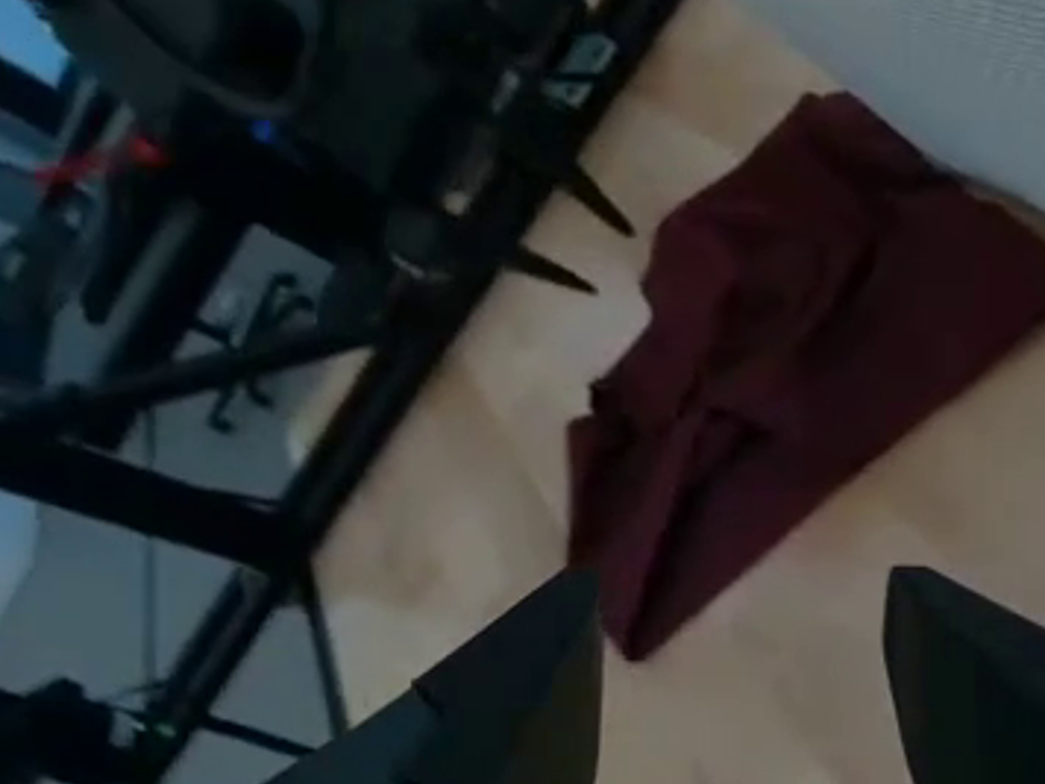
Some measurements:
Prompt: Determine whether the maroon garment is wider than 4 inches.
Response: yes

